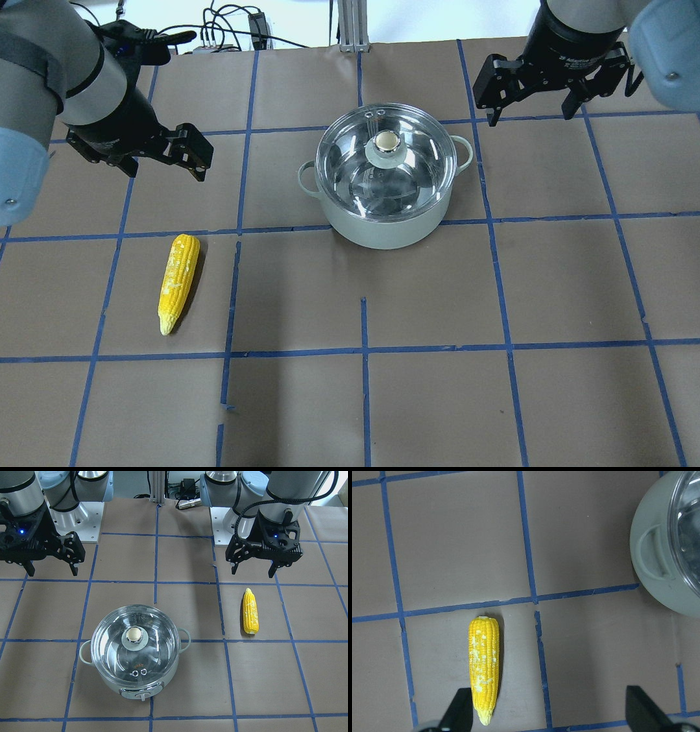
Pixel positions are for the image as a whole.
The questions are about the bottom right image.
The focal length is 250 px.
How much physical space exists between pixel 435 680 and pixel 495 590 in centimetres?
19.5

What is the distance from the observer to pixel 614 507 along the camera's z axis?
434mm

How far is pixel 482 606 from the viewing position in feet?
1.461

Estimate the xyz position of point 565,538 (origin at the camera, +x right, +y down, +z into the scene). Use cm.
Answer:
(6.4, -11.0, 43.8)

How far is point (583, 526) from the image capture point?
43.6 centimetres

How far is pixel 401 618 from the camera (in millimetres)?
449

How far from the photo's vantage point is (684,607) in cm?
36.1

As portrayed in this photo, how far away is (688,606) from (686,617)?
0.107m

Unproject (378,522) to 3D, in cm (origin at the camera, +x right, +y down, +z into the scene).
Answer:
(-26.6, -13.9, 44.3)

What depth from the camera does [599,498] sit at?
0.434 meters

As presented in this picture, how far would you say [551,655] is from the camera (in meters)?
0.446

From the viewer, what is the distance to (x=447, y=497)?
439mm

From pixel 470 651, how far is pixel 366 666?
0.209 m

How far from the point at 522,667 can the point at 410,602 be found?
229 mm
